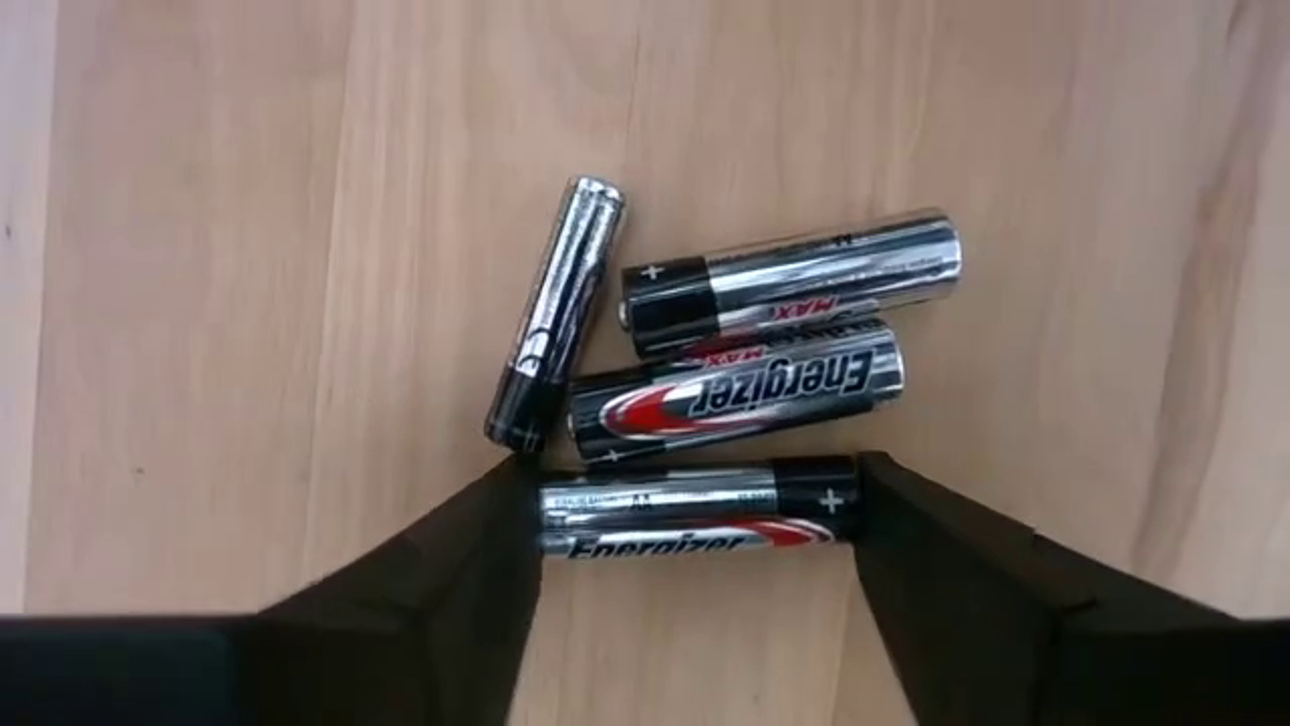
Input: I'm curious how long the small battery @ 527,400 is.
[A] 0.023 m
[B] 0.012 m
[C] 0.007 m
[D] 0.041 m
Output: D
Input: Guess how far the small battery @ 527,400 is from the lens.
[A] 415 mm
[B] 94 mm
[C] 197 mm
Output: B
